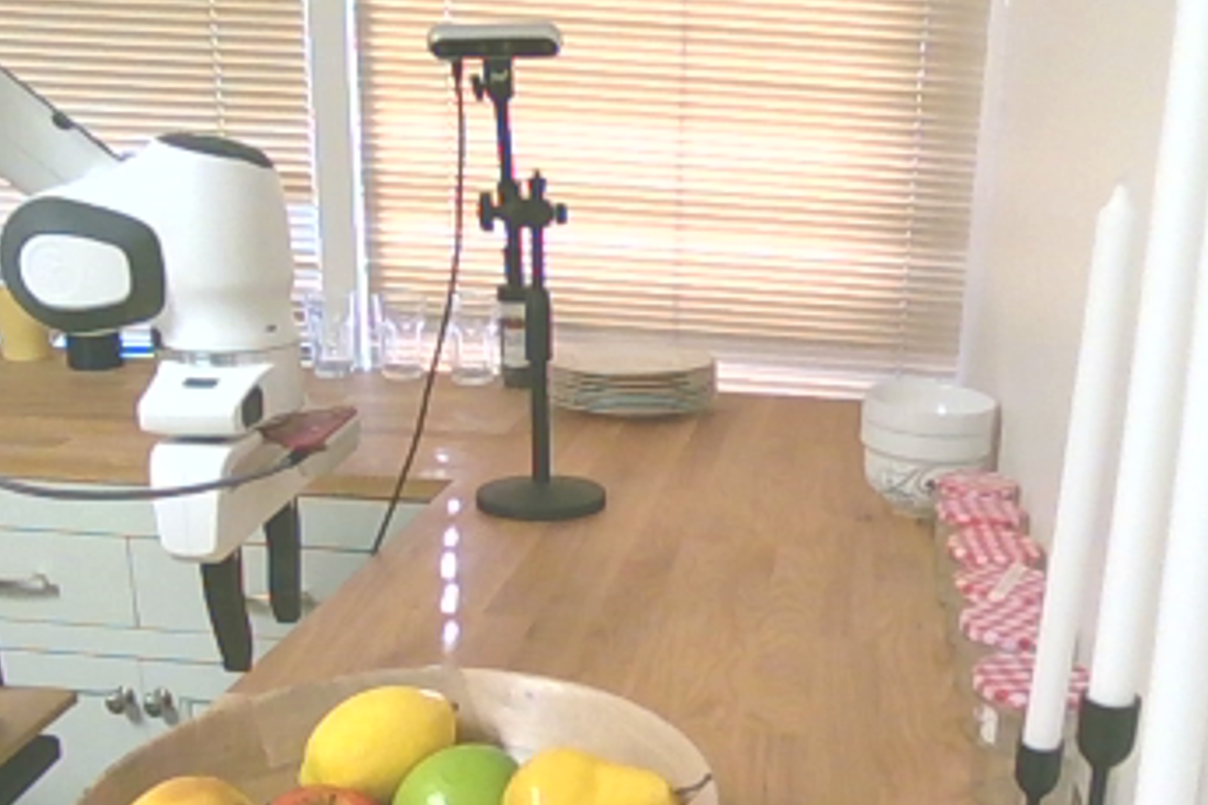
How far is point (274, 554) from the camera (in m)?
1.014
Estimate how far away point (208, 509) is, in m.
0.856
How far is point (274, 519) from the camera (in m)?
1.005
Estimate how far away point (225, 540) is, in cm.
88.1
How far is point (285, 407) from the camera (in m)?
0.913
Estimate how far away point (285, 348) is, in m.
0.904
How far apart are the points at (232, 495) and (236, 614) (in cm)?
8.9
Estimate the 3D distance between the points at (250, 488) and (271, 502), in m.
0.037
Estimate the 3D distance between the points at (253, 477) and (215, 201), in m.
0.182
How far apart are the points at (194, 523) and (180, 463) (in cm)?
3.8
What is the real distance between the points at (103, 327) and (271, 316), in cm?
10.3
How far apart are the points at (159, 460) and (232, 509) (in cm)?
5.7
